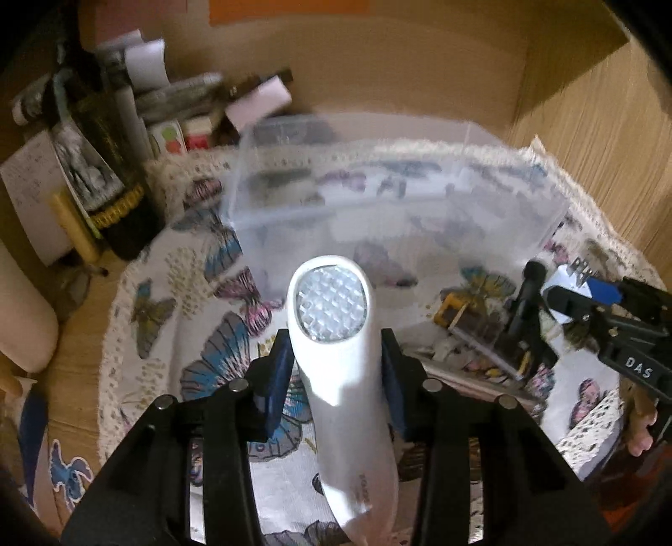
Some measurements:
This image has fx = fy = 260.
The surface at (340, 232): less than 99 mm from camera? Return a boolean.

False

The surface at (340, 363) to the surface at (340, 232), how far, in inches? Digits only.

2.7

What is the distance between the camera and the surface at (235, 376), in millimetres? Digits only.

136

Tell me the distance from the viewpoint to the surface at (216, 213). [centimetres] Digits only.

22.0

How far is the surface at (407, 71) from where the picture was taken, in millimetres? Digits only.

290

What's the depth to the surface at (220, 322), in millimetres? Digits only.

157

